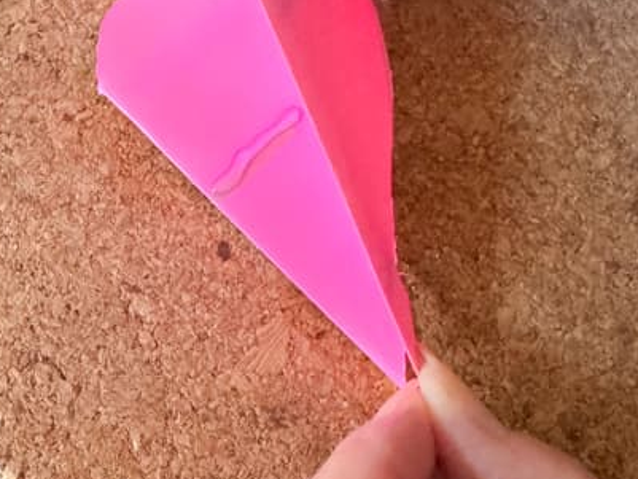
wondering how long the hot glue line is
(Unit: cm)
2.3
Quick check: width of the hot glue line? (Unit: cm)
0.3
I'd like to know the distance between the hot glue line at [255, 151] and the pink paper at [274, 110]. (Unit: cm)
0.9
